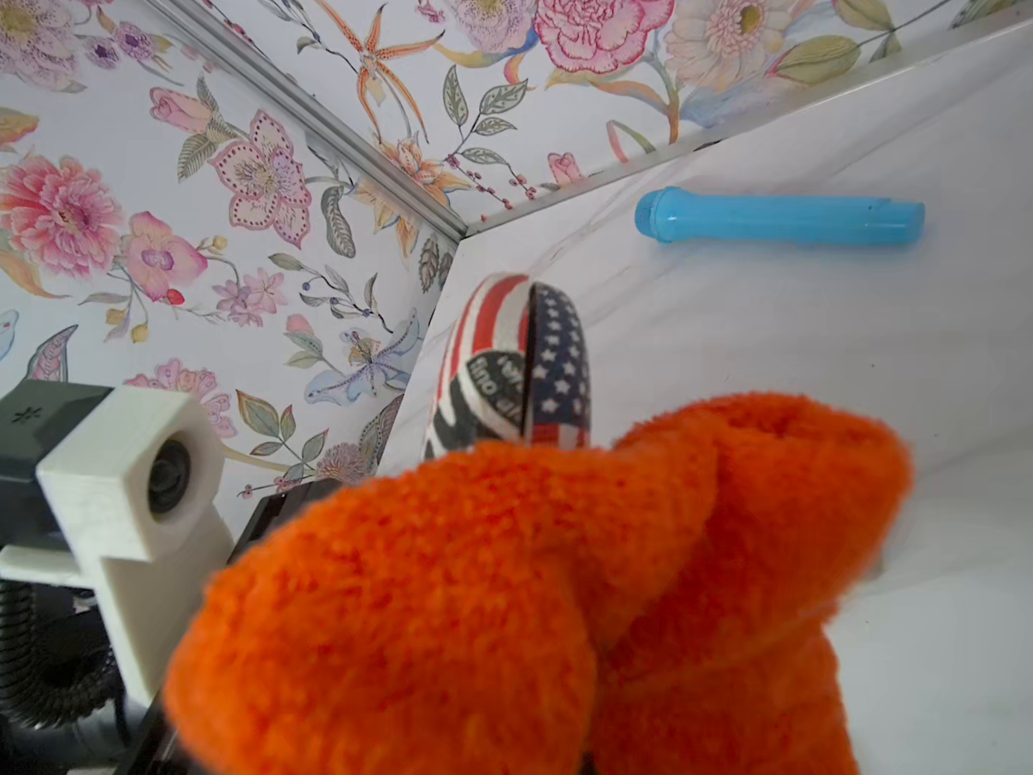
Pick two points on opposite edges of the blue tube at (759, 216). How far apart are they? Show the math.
Actual span ≈ 22.6 cm
Opposite edges: (635, 214), (924, 219)
Apparent span = √((924 − 635)² + (219 − 214)²) = 289 px
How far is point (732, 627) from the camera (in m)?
0.08
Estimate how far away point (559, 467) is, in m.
0.07
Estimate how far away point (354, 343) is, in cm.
84.6
